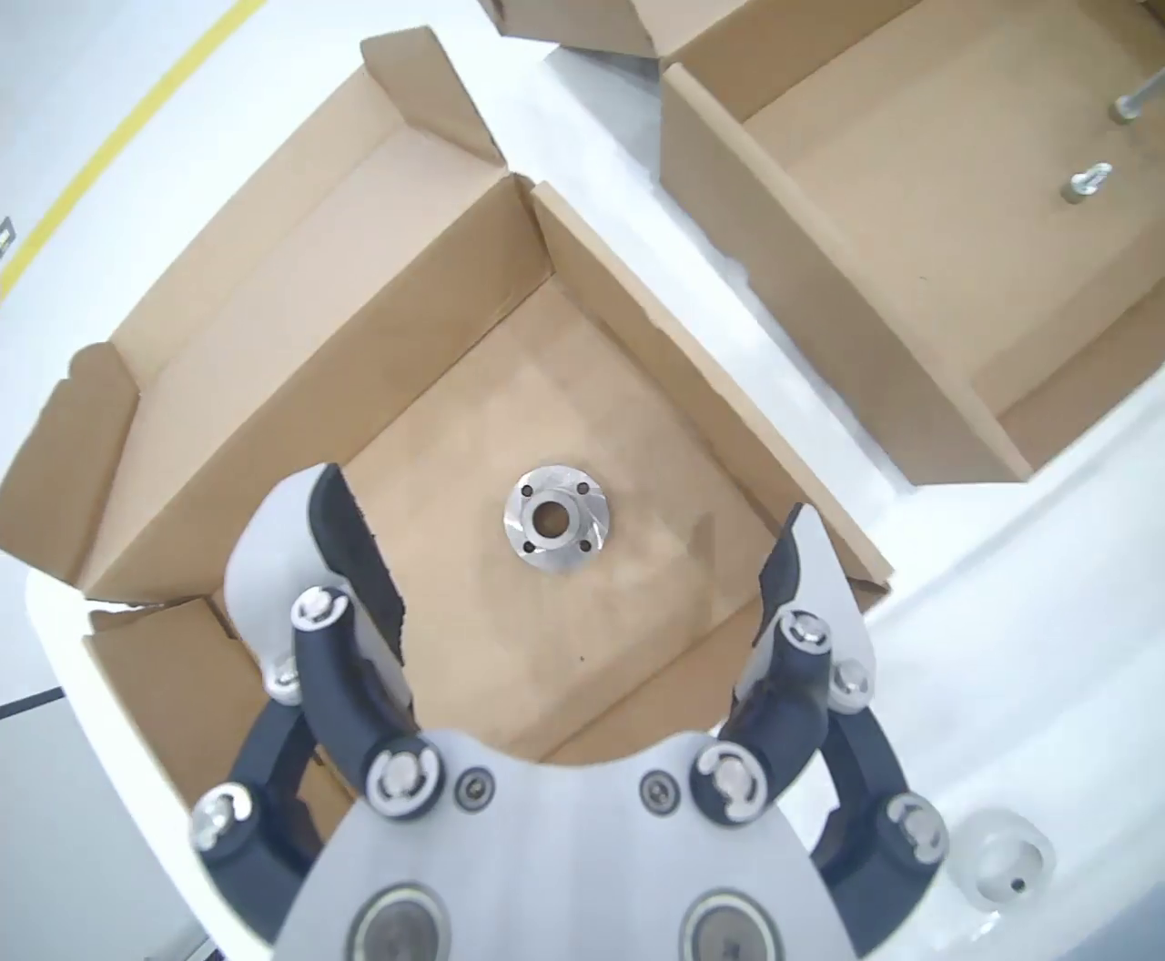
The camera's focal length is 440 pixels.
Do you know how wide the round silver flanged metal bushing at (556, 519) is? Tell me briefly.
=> 5.5 cm wide.
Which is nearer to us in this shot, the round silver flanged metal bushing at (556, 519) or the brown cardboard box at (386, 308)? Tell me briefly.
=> The brown cardboard box, by the look of it.
